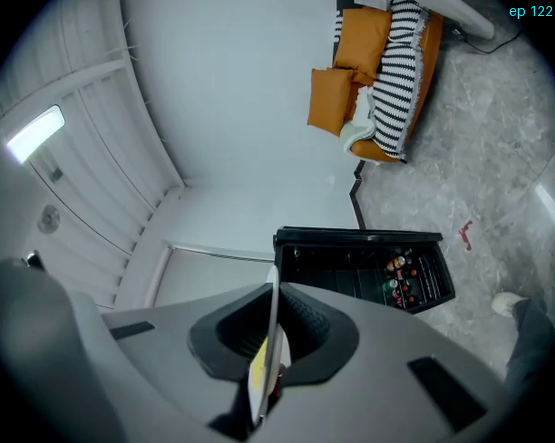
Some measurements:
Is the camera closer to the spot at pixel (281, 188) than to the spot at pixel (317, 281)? no
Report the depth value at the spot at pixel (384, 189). about 117.2 cm
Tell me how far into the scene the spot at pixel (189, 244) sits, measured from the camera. about 146.3 cm
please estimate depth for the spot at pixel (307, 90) about 96.4 cm
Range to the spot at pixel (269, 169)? about 175.8 cm
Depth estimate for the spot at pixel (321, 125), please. about 105.1 cm
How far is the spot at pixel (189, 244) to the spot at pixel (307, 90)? about 206.3 cm
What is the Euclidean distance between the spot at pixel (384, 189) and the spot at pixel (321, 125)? about 89.0 cm
